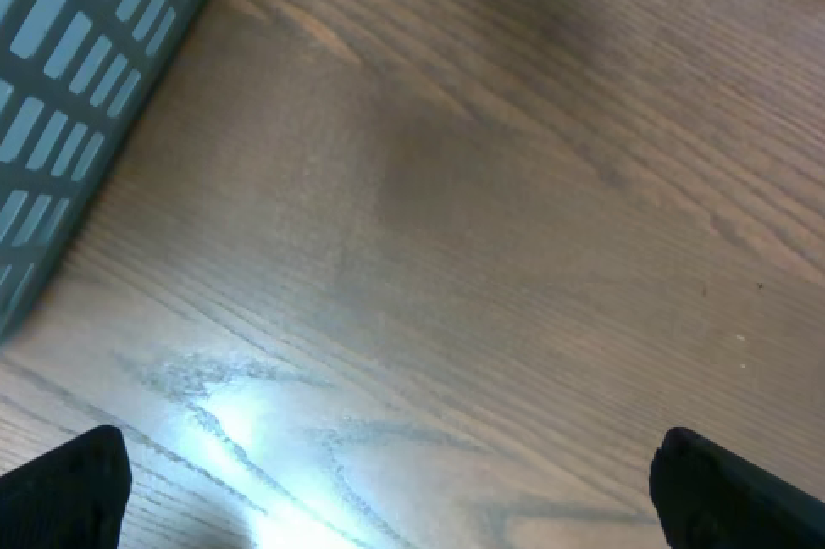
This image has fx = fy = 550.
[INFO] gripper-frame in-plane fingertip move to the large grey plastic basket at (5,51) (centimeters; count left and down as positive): [+12.4, -5.6]
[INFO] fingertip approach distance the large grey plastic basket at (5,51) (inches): 4.6
